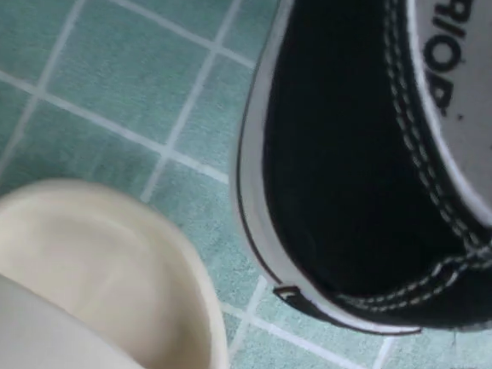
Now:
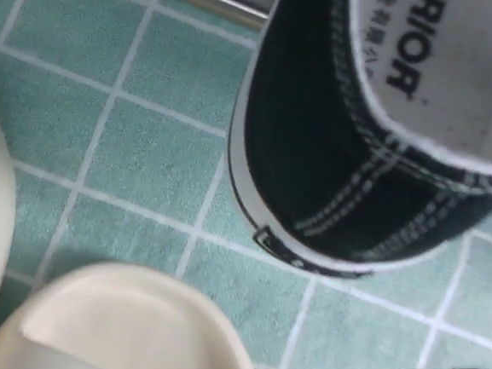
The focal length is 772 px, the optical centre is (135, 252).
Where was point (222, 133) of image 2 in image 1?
[205, 45]
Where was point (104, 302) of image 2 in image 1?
[59, 226]
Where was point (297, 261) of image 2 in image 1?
moved
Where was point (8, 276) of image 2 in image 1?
out of view
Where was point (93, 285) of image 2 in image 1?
[47, 206]
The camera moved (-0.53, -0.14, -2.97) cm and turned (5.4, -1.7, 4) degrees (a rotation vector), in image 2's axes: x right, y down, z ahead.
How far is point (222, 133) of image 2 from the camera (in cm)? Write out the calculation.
Match in image 1: (205, 45)
Lens distortion: small
Corrected for the turn = (205, 45) rotated by (-5.4, 1.7, -4) degrees = (215, 116)
Parallax in y = 116 - 133 = -17 px
Pixels from centre = 116 - 252 = -136 px
Depth = (focal length × move down - pixels from centre × move ahead) / parallax = (772 × (-0.14) - (-136) × (-2.97)) / (-17) = (-108.08 - 403.92) / (-17) = -512 / (-17) = 30.1 cm
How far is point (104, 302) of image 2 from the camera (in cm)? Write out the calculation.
Match in image 1: (59, 226)
Lens distortion: small
Corrected for the turn = (59, 226) rotated by (-5.4, 1.7, -4) degrees = (83, 303)
Parallax in x = 83 - 104 = -21 px
Pixels from centre = 83 - 135 = -52 px
Depth = (focal length × move right - pixels from centre × move ahead) / parallax = (772 × (-0.53) - (-52) × (-2.97)) / (-21) = (-409.16 - 154.44) / (-21) = -563.6 / (-21) = 26.8 cm
